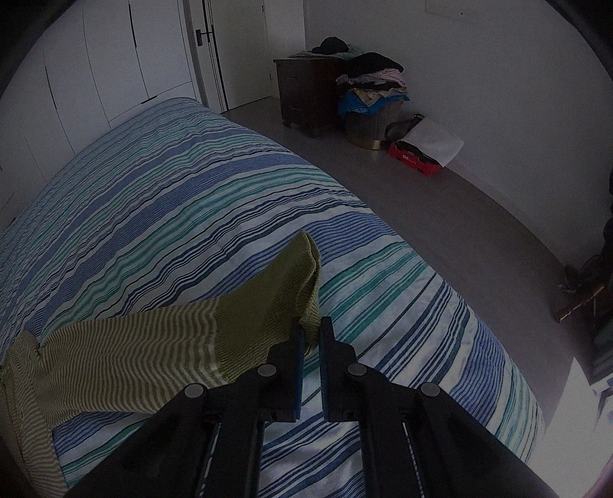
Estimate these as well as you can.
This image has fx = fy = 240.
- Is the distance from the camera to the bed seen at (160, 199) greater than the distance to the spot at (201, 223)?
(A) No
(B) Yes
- (B)
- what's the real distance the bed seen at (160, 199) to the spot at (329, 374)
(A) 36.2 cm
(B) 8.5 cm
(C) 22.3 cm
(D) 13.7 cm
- (A)
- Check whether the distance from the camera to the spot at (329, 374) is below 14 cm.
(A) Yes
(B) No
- (A)
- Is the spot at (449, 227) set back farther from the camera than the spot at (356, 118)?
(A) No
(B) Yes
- (A)
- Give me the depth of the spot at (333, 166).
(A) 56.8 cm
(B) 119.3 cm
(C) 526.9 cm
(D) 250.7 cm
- (B)
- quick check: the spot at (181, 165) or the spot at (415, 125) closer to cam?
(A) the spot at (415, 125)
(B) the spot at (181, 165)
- (B)
